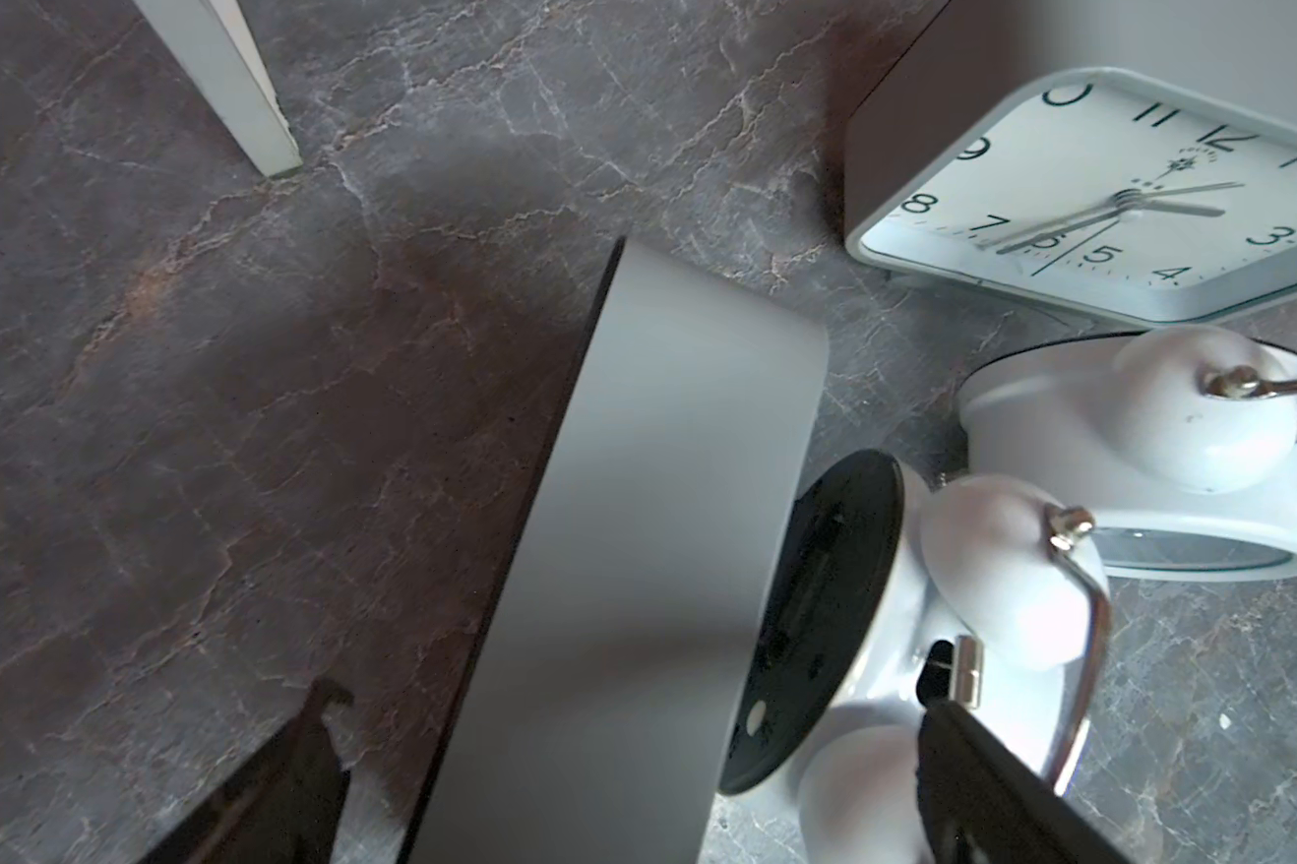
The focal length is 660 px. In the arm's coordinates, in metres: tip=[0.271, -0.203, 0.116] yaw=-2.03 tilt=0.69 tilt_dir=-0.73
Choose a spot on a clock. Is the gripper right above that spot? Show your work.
Clock: pixel (1155, 137)
Spot straight below the gripper: (619, 726)
Gap right in the picture ≈ 0.147 m
Gap up in the picture ≈ 0.118 m
Picture right, in the arm's axes = (cos(yaw), sin(yaw)) = (cos(-2.03), sin(-2.03)) = (-0.443, -0.896)
Picture up, in the arm's axes = (-sin(yaw), cos(yaw)) = (0.896, -0.443)
Move = gap right × picture right + gap up × picture up = 0.147 × (-0.443, -0.896) + 0.118 × (0.896, -0.443) = (0.041, -0.184) m
New position = tip + move = (0.271, -0.203) + (0.041, -0.184) = (0.312, -0.387) m
Length of the move = √(0.041² + (-0.184)²) = 0.189 m
Lined up (within 0.02 m)? 0.189 ≥ 0.02, so no
